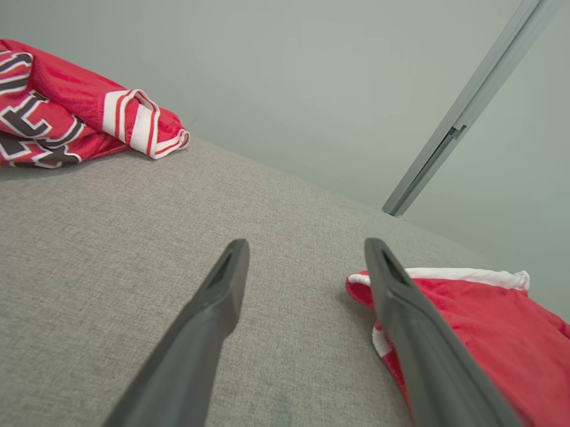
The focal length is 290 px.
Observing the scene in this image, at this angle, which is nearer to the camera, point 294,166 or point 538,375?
point 538,375

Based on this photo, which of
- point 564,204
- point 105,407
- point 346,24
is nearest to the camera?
point 105,407

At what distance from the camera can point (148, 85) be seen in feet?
2.066

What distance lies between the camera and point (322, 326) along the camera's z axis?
0.207m

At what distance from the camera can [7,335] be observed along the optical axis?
14.6 cm

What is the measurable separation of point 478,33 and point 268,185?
0.506 m

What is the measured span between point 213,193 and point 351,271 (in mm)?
149

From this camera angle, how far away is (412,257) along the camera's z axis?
0.333m

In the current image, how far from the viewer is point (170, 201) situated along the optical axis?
0.846 ft

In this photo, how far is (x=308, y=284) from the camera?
0.768 ft

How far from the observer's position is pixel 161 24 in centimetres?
56.2

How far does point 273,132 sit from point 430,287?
0.486 m

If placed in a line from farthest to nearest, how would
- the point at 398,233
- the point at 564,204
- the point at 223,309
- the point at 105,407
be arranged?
the point at 564,204 → the point at 398,233 → the point at 105,407 → the point at 223,309

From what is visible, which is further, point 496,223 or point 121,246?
point 496,223

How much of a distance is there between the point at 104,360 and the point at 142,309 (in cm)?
3.1

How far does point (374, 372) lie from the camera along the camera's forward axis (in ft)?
0.631

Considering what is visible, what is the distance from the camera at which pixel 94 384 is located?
0.143m

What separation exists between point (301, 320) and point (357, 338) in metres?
0.043

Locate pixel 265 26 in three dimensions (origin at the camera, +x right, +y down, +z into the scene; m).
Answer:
(-0.038, -0.350, 0.543)

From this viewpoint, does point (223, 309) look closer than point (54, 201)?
Yes

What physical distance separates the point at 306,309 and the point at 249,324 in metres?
0.044

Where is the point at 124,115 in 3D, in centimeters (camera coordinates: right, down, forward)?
(-14.5, -8.9, 27.6)

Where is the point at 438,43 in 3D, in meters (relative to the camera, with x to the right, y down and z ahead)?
(0.289, -0.323, 0.518)
